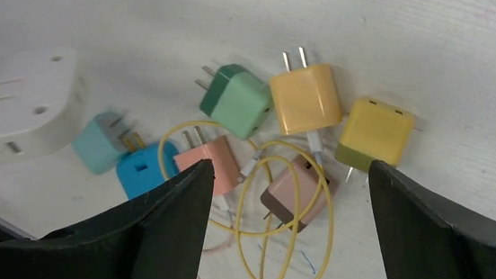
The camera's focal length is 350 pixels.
To close up the packing gap between the gripper and the white plug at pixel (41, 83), which direction should the white plug be pushed, as seen from the camera, right or left?
right
If the image were mistakenly rotated 180 degrees, which side of centre would the white plug land on, left or right?
right
If a vertical line swept across the image from left to right, which would it hit last: the yellow charger at pixel (377, 128) or the pink charger at pixel (216, 150)?
the yellow charger
If the image were flipped top-to-bottom, would the pink charger at pixel (216, 150) lie to the right or left of the yellow charger at pixel (377, 128)?
left
Sorting by position in the frame with the highest in the image listed first, which of the white plug or the yellow charger at pixel (377, 128) comes first?
the white plug
If a function returns true when its first argument is farther from the camera, does `check(the white plug, the pink charger at pixel (216, 150))` return true?
no
